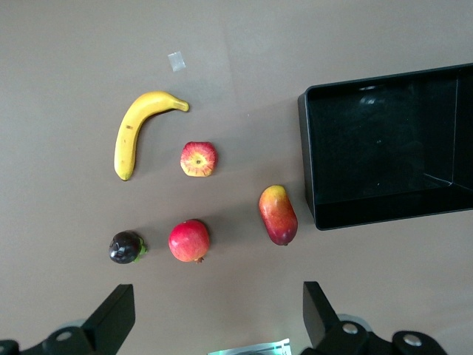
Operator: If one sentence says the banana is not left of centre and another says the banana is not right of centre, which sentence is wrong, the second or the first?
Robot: the first
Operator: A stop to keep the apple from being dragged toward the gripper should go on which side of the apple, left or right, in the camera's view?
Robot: right
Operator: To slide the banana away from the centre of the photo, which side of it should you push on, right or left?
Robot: right
